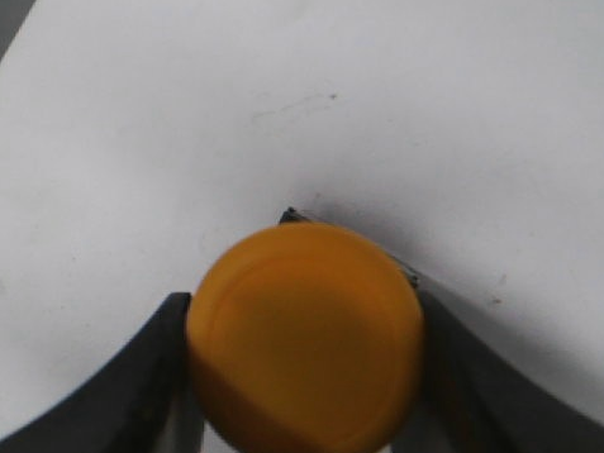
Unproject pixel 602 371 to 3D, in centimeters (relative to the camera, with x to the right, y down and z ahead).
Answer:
(8.0, 3.8, 17.0)

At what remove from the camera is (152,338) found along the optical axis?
0.330 feet

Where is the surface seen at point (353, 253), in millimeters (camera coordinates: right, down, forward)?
(9, 5, 104)

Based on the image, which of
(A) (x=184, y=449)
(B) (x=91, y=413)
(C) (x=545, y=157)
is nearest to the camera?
(B) (x=91, y=413)

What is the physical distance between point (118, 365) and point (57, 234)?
0.10 metres

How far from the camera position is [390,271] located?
0.10 metres

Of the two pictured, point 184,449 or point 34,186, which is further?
point 34,186

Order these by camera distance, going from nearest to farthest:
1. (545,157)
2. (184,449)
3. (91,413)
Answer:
(91,413)
(184,449)
(545,157)

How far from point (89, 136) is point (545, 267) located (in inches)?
5.29

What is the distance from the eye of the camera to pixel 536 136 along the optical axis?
169mm

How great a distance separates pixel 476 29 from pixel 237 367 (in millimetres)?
118

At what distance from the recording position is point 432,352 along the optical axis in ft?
0.34

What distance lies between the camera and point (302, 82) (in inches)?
6.89

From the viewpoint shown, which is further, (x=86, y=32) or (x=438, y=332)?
(x=86, y=32)

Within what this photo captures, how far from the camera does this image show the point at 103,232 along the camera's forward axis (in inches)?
7.19

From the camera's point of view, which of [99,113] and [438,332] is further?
[99,113]

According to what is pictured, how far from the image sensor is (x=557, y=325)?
170 millimetres

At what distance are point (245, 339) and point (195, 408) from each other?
0.068 ft

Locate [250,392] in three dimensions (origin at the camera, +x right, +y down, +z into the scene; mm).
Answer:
(-8, 26, 100)

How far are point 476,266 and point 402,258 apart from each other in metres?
0.02

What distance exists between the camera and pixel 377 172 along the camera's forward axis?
0.17 meters

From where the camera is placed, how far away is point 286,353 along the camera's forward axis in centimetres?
10.0
